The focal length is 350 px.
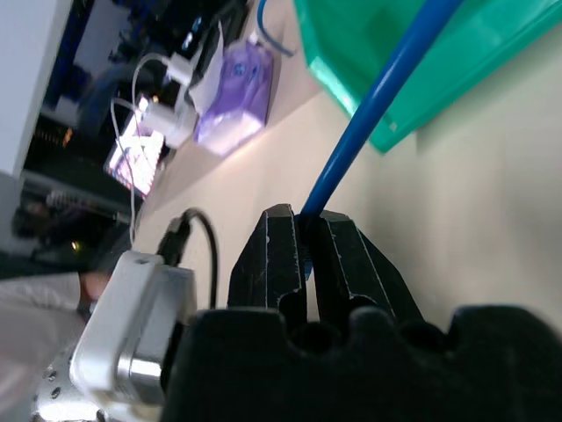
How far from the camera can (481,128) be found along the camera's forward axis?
0.171m

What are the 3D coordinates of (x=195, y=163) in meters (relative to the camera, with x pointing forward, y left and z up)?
(0.534, 0.123, 0.070)

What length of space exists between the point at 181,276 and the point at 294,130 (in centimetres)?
23.8

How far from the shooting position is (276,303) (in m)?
0.067

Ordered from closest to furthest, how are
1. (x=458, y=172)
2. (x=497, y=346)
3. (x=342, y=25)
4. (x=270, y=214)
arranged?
(x=497, y=346), (x=270, y=214), (x=458, y=172), (x=342, y=25)

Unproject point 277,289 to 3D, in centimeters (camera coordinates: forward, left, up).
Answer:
(7.0, 0.0, -1.6)

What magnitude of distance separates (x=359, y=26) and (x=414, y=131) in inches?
4.11

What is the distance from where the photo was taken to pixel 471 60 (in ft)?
0.541

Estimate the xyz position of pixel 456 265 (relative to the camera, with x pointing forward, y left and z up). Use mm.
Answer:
(159, -84, -26)

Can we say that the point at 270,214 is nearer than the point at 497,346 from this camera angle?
No

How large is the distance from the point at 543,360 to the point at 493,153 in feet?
0.449

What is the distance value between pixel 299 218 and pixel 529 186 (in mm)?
108

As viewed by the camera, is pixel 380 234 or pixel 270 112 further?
pixel 270 112

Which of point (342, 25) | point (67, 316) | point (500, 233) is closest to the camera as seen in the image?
point (500, 233)

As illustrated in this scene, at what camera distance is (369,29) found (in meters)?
0.255

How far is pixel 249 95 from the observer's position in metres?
0.381

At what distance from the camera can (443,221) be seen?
17.2 cm

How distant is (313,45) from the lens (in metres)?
0.197

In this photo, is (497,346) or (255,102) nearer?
(497,346)

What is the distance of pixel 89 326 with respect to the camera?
0.103 meters

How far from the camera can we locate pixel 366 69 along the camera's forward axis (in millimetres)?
212

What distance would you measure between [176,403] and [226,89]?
0.381m
